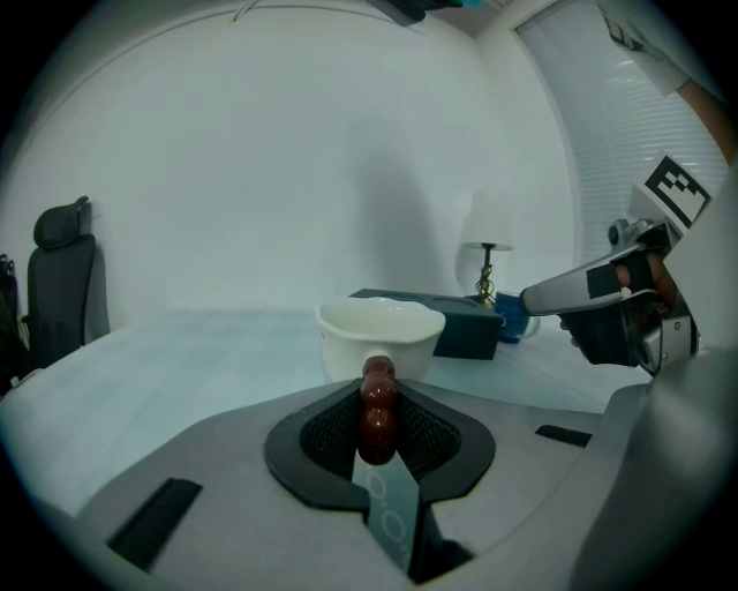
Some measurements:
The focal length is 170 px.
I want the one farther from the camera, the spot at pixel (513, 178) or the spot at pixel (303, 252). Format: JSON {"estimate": "spot at pixel (513, 178)"}
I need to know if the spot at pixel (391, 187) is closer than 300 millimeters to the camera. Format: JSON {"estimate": false}
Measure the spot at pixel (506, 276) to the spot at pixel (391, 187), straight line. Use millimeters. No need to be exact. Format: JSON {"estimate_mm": 595}
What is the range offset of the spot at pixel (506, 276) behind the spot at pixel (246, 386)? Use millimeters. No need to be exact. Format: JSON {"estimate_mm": 489}
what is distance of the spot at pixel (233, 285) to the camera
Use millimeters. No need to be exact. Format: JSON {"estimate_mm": 365}
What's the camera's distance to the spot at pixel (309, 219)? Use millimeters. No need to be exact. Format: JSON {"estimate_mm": 395}
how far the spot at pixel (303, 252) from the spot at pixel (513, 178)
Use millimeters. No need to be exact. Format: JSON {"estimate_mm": 889}
